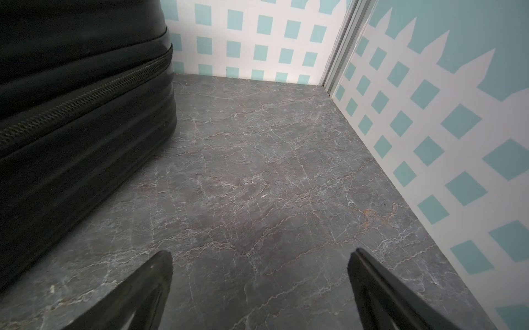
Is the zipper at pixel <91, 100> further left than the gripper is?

Yes

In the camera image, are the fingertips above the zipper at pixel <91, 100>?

No

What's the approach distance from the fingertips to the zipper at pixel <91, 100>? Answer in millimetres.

Around 74 millimetres

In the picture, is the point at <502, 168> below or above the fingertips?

Above

